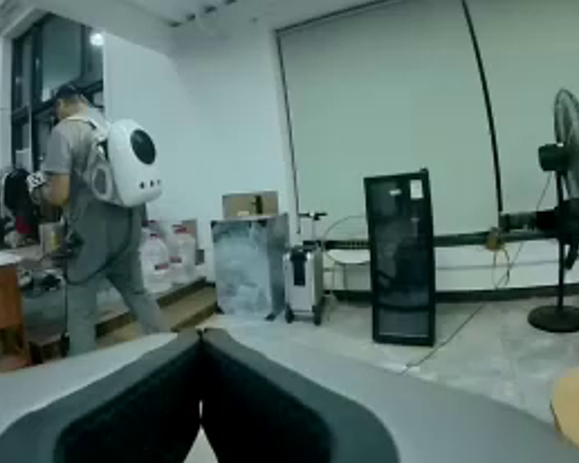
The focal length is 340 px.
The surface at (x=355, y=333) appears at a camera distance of 2.5 m.
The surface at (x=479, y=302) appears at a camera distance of 2.7 m.
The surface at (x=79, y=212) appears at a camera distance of 1.3 m.
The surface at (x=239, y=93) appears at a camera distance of 3.2 m.
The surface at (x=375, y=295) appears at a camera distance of 2.3 m.
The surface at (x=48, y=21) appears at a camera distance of 4.5 m.
